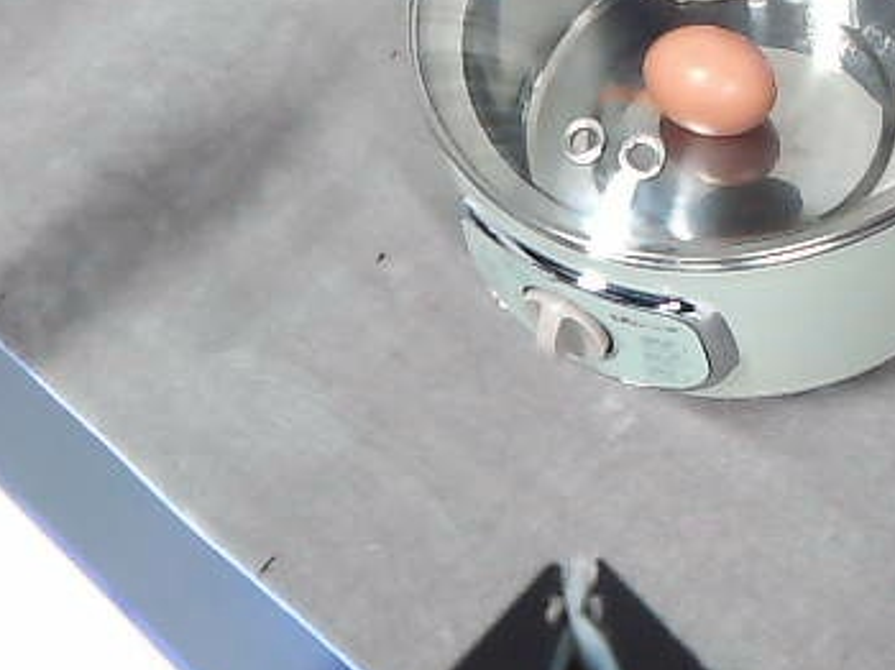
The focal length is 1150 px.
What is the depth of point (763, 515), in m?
0.486
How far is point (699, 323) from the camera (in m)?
0.411
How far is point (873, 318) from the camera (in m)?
0.431
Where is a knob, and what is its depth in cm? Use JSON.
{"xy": [566, 333], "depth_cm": 43.6}
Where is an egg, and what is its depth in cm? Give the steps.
Location: (707, 77)
Opposite edges: (645, 80), (773, 80)
Size in pixels = 773 - 645 = 128 px
Physical size ≈ 5.2 cm
Distance = focal length * physical size / size in pixels = 1150 * 5.2 / 128 = 46.7 cm
